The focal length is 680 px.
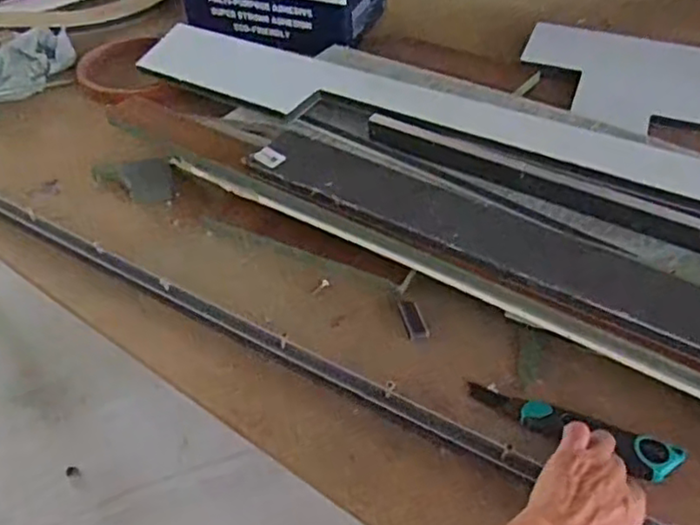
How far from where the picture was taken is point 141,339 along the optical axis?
688 mm

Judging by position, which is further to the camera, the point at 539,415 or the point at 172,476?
the point at 172,476

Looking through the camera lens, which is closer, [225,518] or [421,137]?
[421,137]

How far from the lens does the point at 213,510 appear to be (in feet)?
3.855

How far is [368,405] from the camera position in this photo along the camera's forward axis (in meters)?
0.622

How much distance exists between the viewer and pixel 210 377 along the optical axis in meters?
0.653

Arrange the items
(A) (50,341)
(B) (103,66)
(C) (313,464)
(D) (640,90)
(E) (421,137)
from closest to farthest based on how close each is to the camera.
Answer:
(C) (313,464), (E) (421,137), (D) (640,90), (B) (103,66), (A) (50,341)

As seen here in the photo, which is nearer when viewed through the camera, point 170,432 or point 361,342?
point 361,342

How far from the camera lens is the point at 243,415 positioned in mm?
627

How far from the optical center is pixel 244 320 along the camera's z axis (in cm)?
67.9

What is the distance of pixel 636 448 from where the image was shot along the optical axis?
56.7cm

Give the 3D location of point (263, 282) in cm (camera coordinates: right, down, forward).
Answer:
(-9.3, 2.2, 73.5)

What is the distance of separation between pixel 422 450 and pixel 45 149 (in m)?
0.678

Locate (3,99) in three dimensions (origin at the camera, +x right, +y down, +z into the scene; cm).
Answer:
(-48.5, -22.9, 97.2)

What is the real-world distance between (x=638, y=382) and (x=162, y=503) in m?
0.868

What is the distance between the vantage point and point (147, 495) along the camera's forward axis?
1.171m

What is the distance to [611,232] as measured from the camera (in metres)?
0.720

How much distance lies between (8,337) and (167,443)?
14.95 inches

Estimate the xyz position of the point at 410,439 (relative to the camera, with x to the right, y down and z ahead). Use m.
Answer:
(0.054, 0.158, 0.602)

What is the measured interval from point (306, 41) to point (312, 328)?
54.6 cm

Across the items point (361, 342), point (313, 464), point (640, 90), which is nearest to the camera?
point (313, 464)

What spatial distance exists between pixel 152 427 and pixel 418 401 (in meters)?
0.748

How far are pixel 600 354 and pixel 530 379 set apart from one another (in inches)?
2.73
